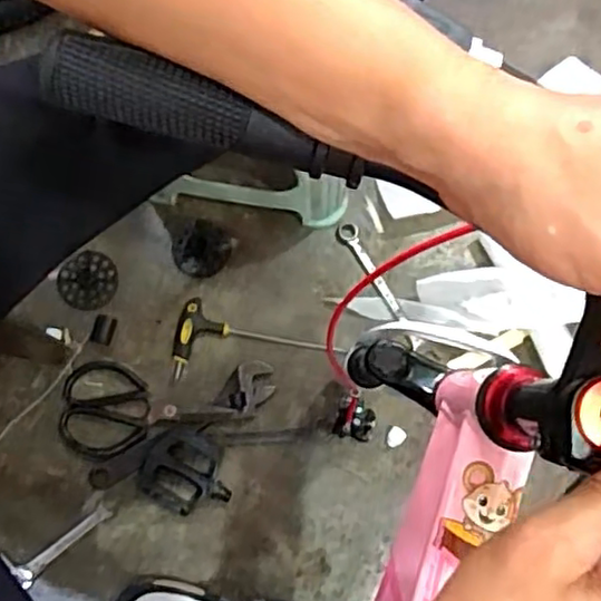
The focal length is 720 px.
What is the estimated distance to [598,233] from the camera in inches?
8.76

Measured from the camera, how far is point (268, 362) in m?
0.883

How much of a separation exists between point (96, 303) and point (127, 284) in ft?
0.153

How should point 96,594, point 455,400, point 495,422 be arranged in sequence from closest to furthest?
point 495,422, point 455,400, point 96,594

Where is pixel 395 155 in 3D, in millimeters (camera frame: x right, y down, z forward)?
(34, -52, 261)

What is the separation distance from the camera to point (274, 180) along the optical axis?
95.1cm

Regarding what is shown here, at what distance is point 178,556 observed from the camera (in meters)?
0.829

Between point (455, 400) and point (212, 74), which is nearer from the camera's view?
point (212, 74)

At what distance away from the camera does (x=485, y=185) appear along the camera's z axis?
0.789ft

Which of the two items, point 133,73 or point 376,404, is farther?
point 376,404

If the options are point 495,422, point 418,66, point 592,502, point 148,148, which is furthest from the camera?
point 148,148

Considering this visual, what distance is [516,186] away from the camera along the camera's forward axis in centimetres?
23.2

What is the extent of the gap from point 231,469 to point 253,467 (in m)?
0.027

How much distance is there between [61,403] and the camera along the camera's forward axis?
0.863 metres

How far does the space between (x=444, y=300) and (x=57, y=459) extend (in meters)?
0.512

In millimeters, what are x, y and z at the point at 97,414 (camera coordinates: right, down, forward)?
(-248, 138, 857)

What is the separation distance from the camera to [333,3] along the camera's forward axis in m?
0.247

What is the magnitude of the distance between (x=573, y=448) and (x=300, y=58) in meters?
0.194

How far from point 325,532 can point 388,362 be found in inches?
14.24

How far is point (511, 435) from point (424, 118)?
0.740ft

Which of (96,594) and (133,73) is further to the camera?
(96,594)

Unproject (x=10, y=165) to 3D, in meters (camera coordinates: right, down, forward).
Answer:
(-0.238, -0.110, 0.578)

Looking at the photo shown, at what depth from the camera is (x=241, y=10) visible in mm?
249
